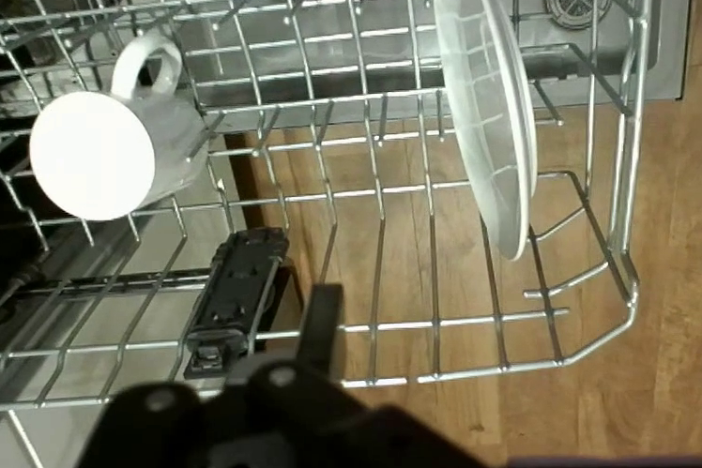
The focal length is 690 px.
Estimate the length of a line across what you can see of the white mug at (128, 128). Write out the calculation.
Physical size: about 11.8 cm
Endpoints: (35, 175), (185, 100)
Size in pixels = sqrt((185 - 35)^2 + (175 - 100)^2) = 168 px
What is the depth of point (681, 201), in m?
1.182
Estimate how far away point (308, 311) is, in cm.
14.0
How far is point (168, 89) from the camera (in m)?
0.500
